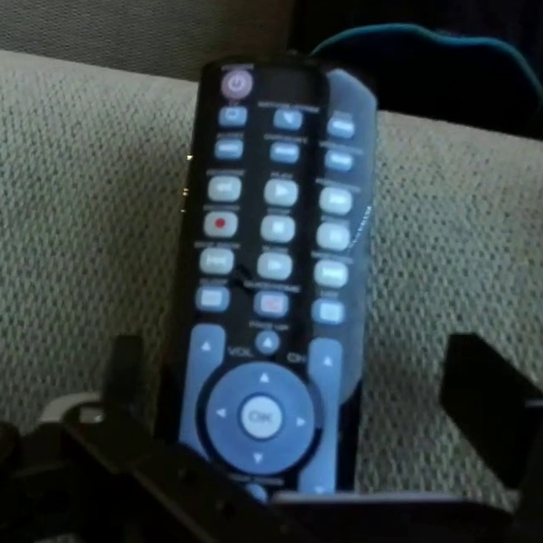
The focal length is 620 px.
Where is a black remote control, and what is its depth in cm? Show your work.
Location: (263, 364)
Edge pixels: (177, 270), (369, 284)
Size in pixels = √((369 − 177)² + (284 − 270)²) = 193 px
True size ≈ 4.8 cm
Distance from the camera = focal length × true size ÷ size in pixels = 620 × 4.8 ÷ 193 = 15.4 cm
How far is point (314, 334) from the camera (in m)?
0.147
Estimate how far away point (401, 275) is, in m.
0.181
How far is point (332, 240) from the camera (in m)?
0.152
